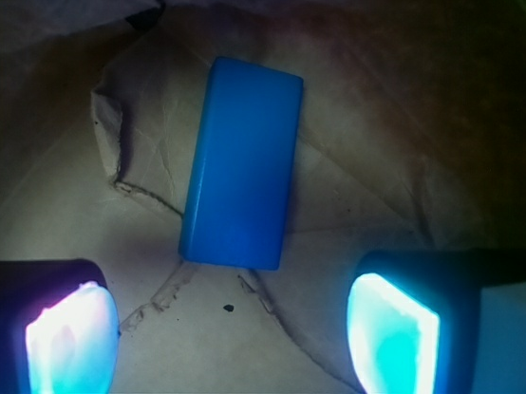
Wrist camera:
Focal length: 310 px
The blue block located at (242, 162) width, in millimeters? Format: JSON
=> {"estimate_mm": 30}
What is the longest measurement of the blue block located at (242, 162), in millimeters? Format: JSON
=> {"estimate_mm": 61}
So how far away from us is the blue block located at (242, 162) in this picture, in millimeters? Format: JSON
=> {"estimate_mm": 93}
What's the range from the camera to the paper bag located at (386, 52), in millimeters? Format: JSON
=> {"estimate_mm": 115}
How far is the blue block located at (242, 162) located from the paper bag located at (386, 52), in millimeters? Format: JSON
=> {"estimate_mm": 74}
